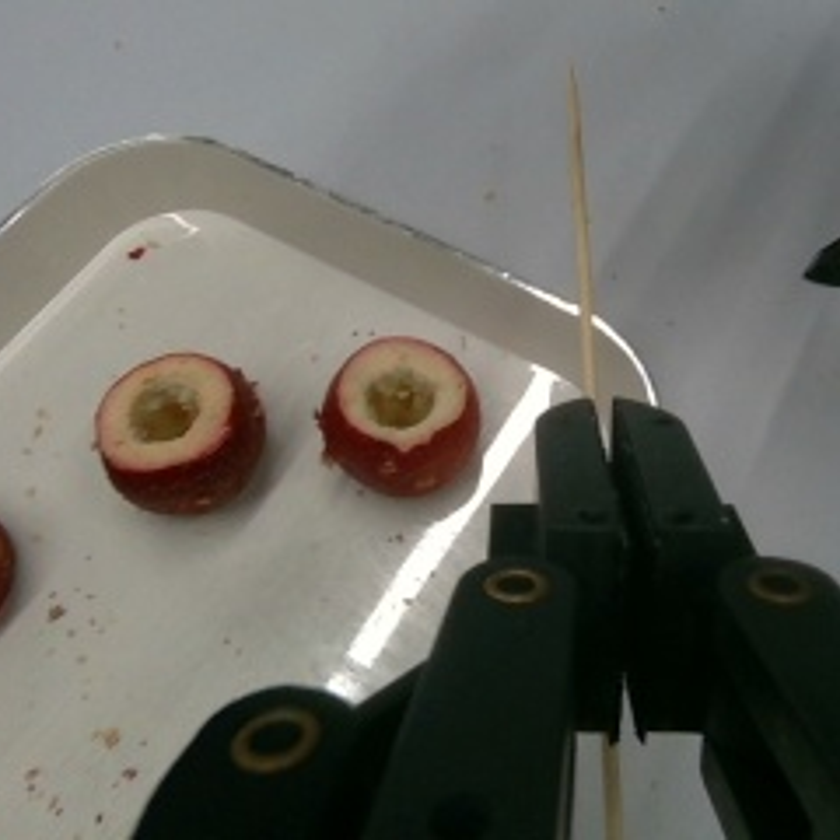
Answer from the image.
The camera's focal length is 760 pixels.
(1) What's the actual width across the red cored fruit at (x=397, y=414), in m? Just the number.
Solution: 0.03
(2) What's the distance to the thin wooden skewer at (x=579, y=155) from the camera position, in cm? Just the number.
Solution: 20
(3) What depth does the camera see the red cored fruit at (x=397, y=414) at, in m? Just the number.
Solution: 0.15
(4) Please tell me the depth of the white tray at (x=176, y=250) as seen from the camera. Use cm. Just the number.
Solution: 18
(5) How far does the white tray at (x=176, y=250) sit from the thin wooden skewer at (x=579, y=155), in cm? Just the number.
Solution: 10
